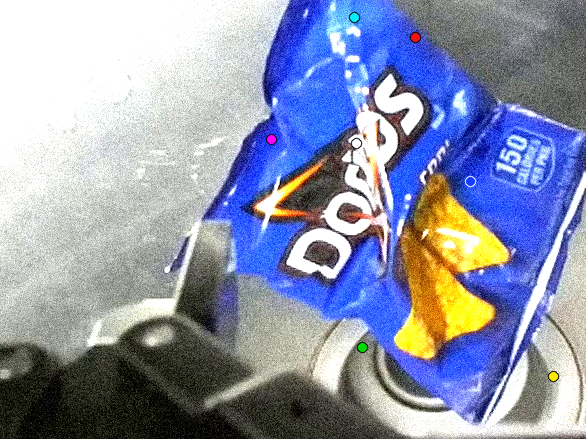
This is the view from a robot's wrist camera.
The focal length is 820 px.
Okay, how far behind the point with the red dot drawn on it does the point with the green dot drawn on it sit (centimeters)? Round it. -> approximately 10 cm
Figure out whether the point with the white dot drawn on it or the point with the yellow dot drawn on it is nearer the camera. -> the point with the white dot drawn on it
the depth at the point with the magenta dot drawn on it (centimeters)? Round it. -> approximately 27 cm
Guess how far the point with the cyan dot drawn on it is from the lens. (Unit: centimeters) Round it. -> approximately 24 cm
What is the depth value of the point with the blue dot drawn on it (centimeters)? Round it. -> approximately 26 cm
